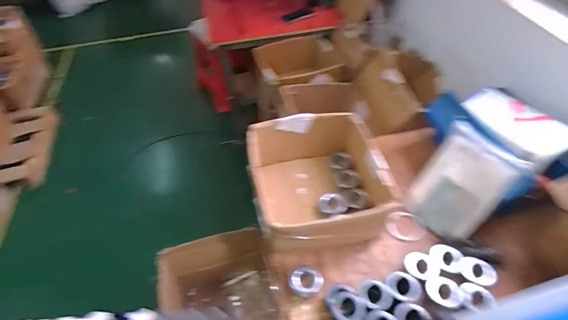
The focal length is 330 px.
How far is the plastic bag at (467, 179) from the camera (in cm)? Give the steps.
Edges: (493, 143), (432, 232)
True size ≈ 28.8 cm
Size in pixels = sqrt((493 - 432)^2 + (232 - 143)^2) = 108 px
Distance = focal length * true size / size in pixels = 330 * 28.8 / 108 = 88.0 cm
